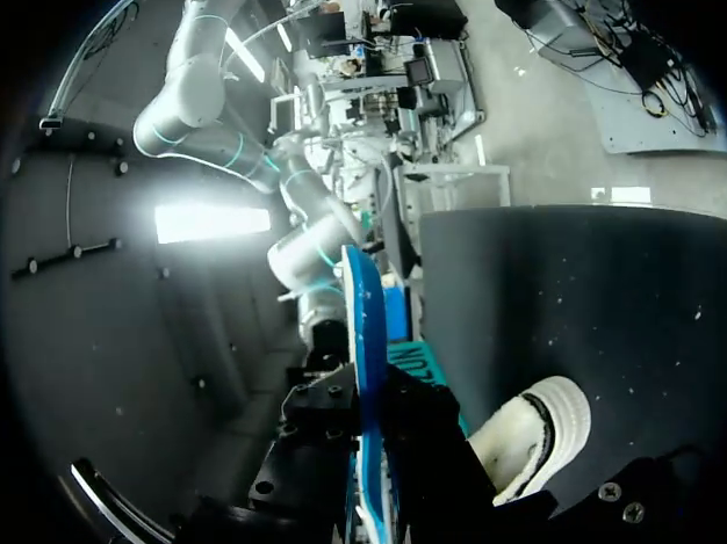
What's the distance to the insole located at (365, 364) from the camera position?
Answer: 87 mm
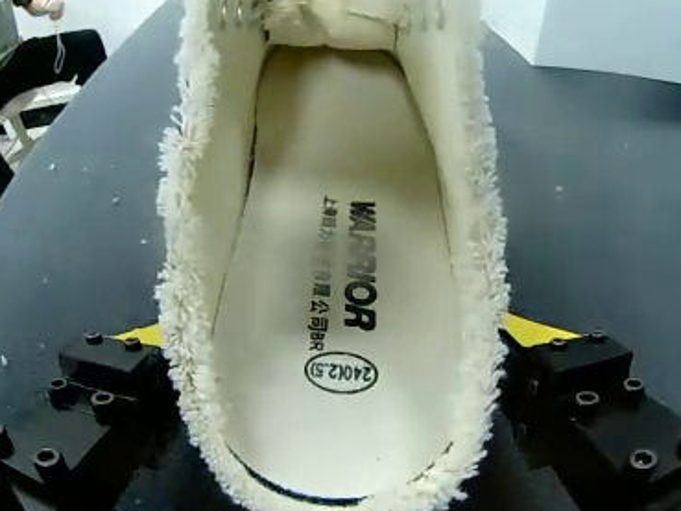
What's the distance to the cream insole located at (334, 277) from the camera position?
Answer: 108 mm
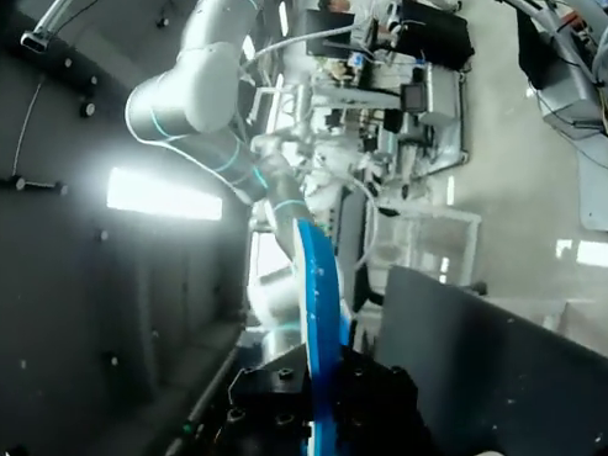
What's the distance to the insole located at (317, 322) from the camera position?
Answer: 86 mm
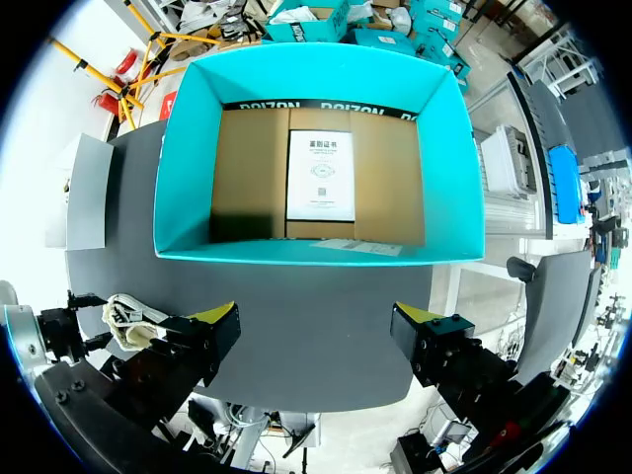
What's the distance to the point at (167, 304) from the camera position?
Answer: 346 mm
